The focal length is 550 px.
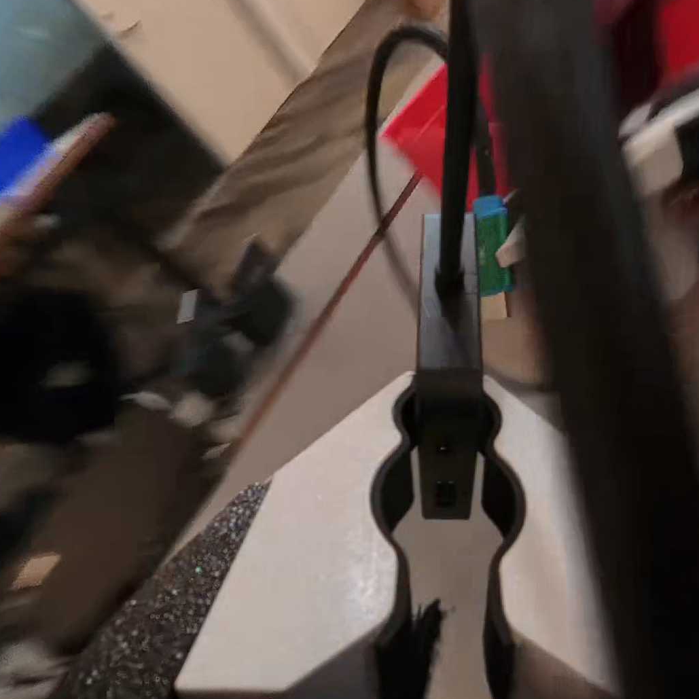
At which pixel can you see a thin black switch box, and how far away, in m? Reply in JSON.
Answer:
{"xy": [447, 299], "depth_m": 0.121}

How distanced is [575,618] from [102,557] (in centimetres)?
61.0

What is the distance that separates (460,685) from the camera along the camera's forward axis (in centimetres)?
26.2

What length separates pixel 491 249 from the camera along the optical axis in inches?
7.65

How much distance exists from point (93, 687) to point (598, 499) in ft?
0.201

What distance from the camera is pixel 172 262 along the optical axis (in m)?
2.158

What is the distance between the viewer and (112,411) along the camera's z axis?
2.242 metres

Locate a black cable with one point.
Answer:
(454, 66)

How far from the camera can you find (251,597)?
0.242 ft

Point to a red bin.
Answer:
[423, 123]

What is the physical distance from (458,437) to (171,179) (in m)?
4.405

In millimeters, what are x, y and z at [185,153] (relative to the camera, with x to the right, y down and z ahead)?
(-1049, -1274, 4279)

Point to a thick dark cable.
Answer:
(585, 348)

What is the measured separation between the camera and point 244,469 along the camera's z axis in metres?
0.526

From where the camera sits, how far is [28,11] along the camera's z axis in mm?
3726

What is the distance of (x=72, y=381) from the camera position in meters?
2.061

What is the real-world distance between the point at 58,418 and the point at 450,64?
2.171 meters

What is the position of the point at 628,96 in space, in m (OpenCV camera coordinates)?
(0.233, -0.205, 0.456)

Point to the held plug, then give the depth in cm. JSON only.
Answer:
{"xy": [494, 242], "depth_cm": 19.4}
